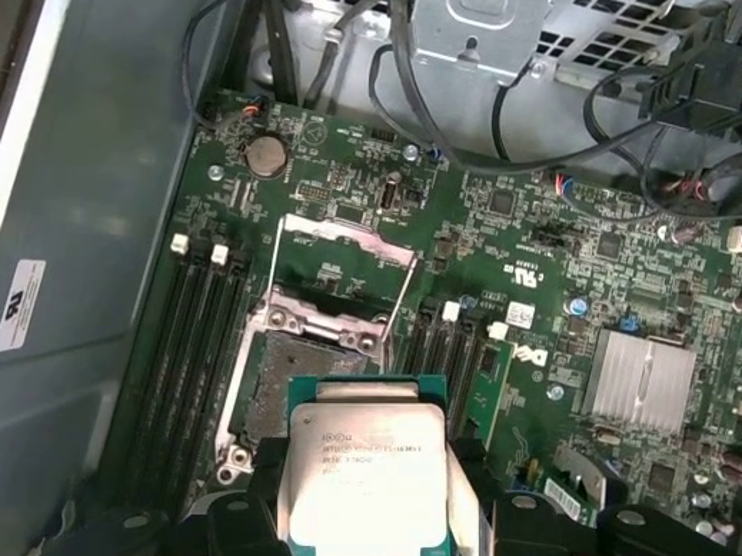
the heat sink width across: 1.9 inches
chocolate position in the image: not visible
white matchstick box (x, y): not found
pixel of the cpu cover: 326,323
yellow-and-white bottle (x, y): can't see any yellow-and-white bottle
